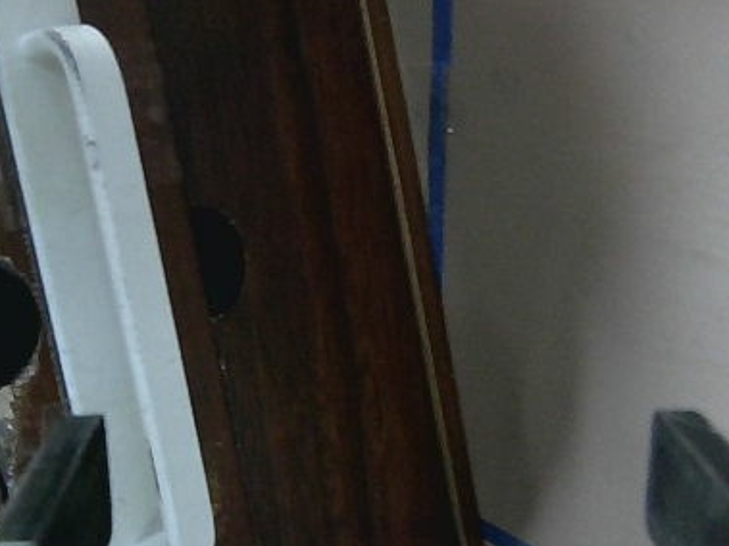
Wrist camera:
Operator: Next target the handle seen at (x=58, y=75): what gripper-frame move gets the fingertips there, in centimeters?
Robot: 8.6 centimeters left; 5.5 centimeters up; 10.9 centimeters forward.
